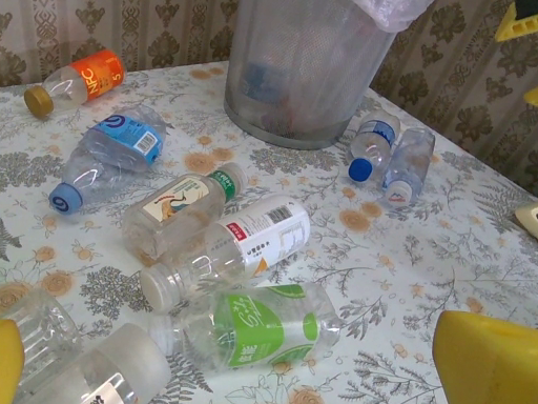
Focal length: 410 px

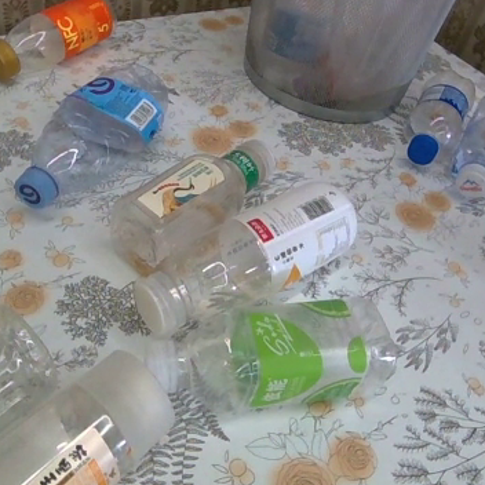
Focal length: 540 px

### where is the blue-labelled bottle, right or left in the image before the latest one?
Left

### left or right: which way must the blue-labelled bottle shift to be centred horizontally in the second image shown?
Right

